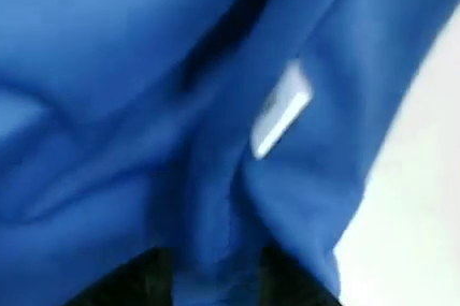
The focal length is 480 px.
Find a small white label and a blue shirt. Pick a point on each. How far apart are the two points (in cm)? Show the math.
Small white label: pixel (282, 111), depth: about 12.3 cm
Blue shirt: pixel (68, 99), depth: about 11.6 cm
Gap across the image: about 5.2 cm
Depth gap = 12.3 - 11.6 = 0.7 cm
Straight-line distance = sqrt(gap across the image^2 + depth gap^2) = sqrt(5.2^2 + 0.7^2) = 5.2 cm
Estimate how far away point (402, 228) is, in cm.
15.3
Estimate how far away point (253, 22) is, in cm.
11.6
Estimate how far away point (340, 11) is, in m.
0.11
